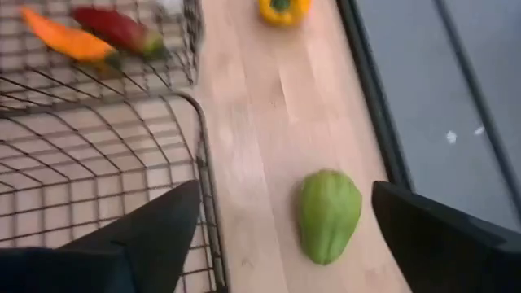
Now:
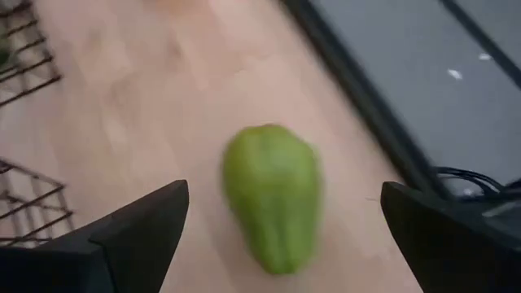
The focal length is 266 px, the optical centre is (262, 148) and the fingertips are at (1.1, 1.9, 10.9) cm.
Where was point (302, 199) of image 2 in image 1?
[348, 225]
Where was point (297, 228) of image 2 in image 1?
[339, 241]
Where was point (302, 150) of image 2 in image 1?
[357, 196]
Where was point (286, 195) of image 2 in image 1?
[340, 220]
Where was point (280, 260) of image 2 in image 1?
[323, 256]
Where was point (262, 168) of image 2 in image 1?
[332, 200]
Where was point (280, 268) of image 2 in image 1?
[321, 260]
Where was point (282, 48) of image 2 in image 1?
[349, 109]
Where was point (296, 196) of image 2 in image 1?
[346, 223]
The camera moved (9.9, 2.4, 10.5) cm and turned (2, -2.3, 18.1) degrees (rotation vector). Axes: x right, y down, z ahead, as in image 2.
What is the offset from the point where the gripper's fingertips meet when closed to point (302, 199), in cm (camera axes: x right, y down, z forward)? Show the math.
Same point in image 1: (348, 225)
Lens distortion: small
Without the rotation = (348, 225) rotated by (-2, 2.3, -18.1) degrees = (382, 203)
Parallax in x = 382 - 302 = 80 px
Pixels from centre = 382 - 262 = 120 px
Depth = (focal length * move right - pixels from centre * move ahead) / parallax = (266 * 9.9 - 120 * 10.5) / 80 = (2633.4 - 1260) / 80 = 1373.4 / 80 = 17.2 cm
Right of the camera = (x - centre x) * depth / focal length = (302 - 262) * 17.2 / 266 = 2.6 cm
Down from the camera = (y - centre y) * depth / focal length = (199 - 148) * 17.2 / 266 = 3.3 cm
Offset = (right, down, depth) - fingertips = (2.6, 3.3, 17.2) - (1.1, 1.9, 10.9) = (1.5, 1.4, 6.3) cm
Between the fingers? no
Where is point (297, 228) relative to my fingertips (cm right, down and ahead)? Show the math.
Same point in image 1: (339, 241)
Lens distortion: small
Without the rotation = (339, 241) rotated by (-2, 2.3, -18.1) degrees = (379, 222)
Parallax in x = 379 - 297 = 82 px
Pixels from centre = 379 - 262 = 117 px
Depth = (focal length * move right - pixels from centre * move ahead) / parallax = (266 * 9.9 - 117 * 10.5) / 82 = (2633.4 - 1228.5) / 82 = 1404.9 / 82 = 17.1 cm
Right of the camera = (x - centre x) * depth / focal length = (297 - 262) * 17.1 / 266 = 2.2 cm
Down from the camera = (y - centre y) * depth / focal length = (228 - 148) * 17.1 / 266 = 5.1 cm
Offset = (right, down, depth) - fingertips = (2.2, 5.1, 17.1) - (1.1, 1.9, 10.9) = (1.1, 3.2, 6.2) cm
Between the fingers? no
